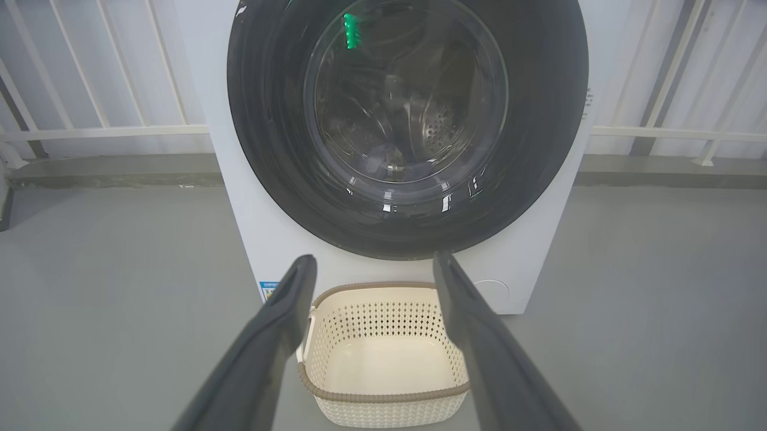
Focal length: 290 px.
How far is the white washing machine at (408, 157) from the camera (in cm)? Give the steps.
Physical size ≈ 57.9 cm
Endpoints: (217, 157), (580, 157)
Apparent size = 580 − 217 = 363 px
Depth = focal length × physical size / apparent size = 290 × 57.9 / 363 = 46.3 cm
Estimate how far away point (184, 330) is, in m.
0.648
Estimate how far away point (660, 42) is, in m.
1.147
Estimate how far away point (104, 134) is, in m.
1.174
